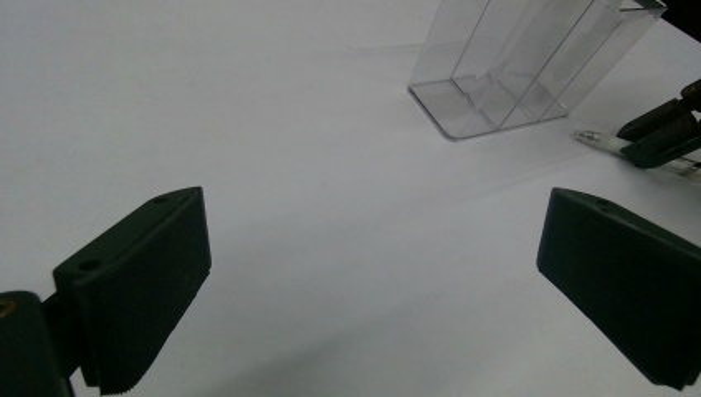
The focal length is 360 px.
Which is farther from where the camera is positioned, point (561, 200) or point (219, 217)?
point (219, 217)

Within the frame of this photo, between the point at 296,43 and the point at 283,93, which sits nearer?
the point at 283,93

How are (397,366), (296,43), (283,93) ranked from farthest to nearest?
(296,43), (283,93), (397,366)

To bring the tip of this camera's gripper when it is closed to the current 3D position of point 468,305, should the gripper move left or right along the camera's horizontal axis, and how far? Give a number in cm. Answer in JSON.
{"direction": "right", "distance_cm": 4.5}

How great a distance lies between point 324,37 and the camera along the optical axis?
0.278m

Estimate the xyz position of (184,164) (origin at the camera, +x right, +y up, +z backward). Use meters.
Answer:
(-0.084, 0.017, -0.182)

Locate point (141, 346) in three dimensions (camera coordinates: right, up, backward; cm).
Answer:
(-3.9, -2.7, -6.6)

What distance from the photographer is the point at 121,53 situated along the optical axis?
0.221 metres

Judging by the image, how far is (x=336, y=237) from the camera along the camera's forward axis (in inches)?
6.87

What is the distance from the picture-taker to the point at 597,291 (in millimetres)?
82

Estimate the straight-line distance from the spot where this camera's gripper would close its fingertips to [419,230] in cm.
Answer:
8.1

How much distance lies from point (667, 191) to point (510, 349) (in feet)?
0.639

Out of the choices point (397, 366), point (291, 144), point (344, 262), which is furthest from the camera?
point (291, 144)

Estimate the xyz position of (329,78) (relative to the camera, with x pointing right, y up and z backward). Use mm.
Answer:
(-14, 83, -248)

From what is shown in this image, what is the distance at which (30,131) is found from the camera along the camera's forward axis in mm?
174

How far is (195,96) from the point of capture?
21.2cm

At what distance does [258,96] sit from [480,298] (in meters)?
0.171

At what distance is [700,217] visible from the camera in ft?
0.796

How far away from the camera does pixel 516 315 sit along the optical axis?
0.169m

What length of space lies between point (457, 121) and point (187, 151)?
160mm

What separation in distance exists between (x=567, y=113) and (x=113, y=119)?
1.007ft

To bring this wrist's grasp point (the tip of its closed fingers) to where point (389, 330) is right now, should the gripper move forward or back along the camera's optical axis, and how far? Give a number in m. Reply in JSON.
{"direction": "forward", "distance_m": 0.041}

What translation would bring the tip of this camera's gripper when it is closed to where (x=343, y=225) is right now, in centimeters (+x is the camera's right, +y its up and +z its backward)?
(-1.4, -1.1, -6.8)

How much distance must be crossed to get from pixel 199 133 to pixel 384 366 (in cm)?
15.1

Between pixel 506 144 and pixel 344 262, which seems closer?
pixel 344 262

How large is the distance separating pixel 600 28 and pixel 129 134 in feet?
0.861

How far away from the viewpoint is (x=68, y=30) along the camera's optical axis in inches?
8.78
